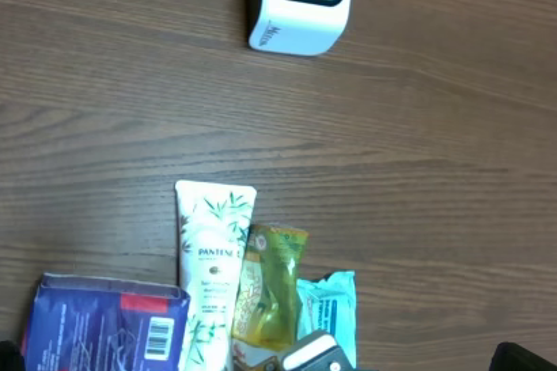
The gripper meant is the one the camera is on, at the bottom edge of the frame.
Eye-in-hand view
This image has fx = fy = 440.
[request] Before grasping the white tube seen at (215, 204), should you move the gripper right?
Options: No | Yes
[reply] No
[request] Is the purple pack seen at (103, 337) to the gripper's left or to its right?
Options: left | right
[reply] left
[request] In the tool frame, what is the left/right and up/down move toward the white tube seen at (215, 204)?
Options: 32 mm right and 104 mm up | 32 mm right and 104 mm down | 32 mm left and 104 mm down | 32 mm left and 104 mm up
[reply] 32 mm left and 104 mm down
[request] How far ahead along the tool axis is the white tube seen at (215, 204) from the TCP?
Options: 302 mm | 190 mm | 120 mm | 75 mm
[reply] 302 mm
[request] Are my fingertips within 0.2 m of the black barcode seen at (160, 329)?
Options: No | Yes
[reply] No
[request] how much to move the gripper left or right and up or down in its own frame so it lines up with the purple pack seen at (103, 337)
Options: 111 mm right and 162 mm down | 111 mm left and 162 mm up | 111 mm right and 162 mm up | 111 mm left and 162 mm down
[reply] 111 mm left and 162 mm down
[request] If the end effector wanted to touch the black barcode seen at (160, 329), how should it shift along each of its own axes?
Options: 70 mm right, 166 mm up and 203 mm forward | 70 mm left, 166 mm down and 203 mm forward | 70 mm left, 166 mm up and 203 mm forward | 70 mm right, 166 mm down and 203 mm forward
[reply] 70 mm left, 166 mm down and 203 mm forward
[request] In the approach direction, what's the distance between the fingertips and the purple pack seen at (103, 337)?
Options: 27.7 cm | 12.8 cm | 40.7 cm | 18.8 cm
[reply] 18.8 cm
